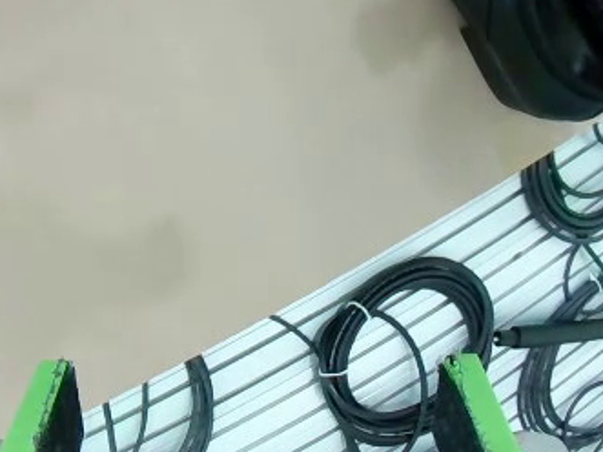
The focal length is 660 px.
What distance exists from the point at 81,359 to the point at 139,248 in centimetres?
7.6

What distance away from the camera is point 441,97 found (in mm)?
396

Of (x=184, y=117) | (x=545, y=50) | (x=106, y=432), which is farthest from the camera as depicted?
(x=106, y=432)

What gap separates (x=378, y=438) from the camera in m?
0.601

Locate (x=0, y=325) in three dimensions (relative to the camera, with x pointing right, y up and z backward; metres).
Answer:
(-0.169, -0.058, -0.344)

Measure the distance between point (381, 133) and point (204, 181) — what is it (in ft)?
0.359

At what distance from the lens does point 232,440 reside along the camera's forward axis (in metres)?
0.574

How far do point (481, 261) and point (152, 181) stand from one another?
1.217 ft

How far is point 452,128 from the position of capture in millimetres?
403

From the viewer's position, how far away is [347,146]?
15.09 inches

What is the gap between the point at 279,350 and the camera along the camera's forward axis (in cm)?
56.7

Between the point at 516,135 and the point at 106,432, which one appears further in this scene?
the point at 106,432

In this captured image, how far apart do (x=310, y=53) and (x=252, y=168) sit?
73 mm

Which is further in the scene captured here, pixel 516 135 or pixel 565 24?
pixel 516 135

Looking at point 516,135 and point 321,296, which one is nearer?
point 516,135

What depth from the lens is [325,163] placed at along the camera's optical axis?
38.2 cm

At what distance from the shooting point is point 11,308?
13.52 inches

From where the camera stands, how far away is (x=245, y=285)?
385mm

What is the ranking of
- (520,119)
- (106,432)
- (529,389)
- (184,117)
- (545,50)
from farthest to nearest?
(529,389)
(106,432)
(520,119)
(184,117)
(545,50)

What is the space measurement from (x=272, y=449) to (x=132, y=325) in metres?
0.277

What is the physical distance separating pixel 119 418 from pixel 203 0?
0.362 meters

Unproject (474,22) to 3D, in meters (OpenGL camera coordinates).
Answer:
(0.098, 0.111, -0.347)

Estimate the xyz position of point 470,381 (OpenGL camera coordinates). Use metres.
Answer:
(0.034, -0.031, -0.127)
